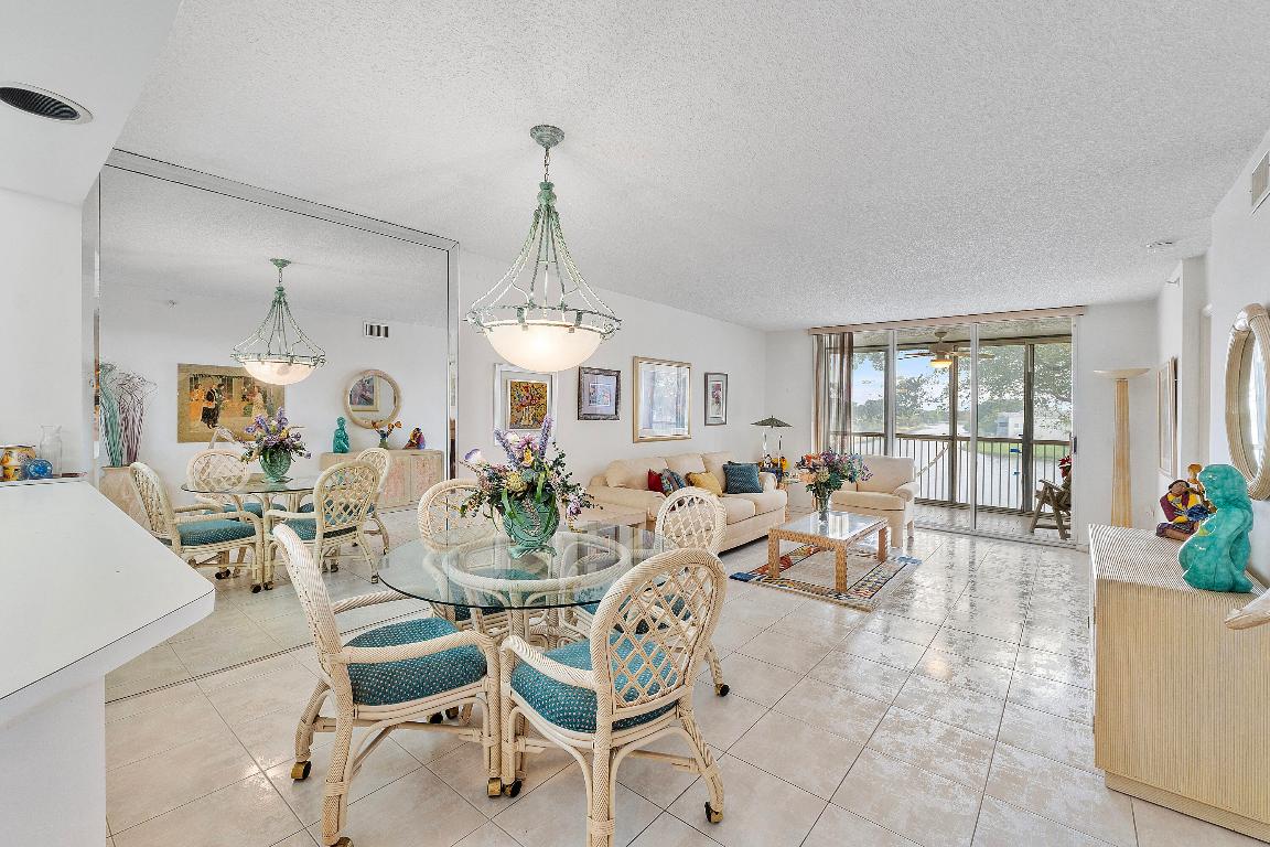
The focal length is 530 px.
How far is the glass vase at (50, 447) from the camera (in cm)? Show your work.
Opposite edges: (52, 424), (52, 475)
Real size ≈ 18.3 cm
Apparent size = 475 - 424 = 51 px
Distance from the camera = focal length × real size / apparent size = 530 × 18.3 / 51 = 190.2 cm
